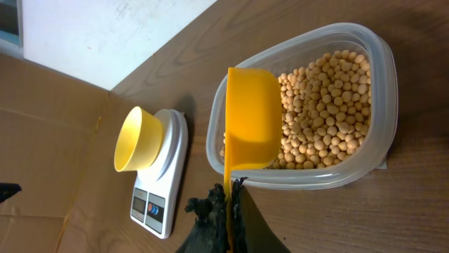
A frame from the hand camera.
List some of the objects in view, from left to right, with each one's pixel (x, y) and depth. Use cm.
- yellow cup: [139, 143], 35.9 cm
- white kitchen scale: [156, 187], 39.6 cm
- clear plastic container: [297, 52], 19.1 cm

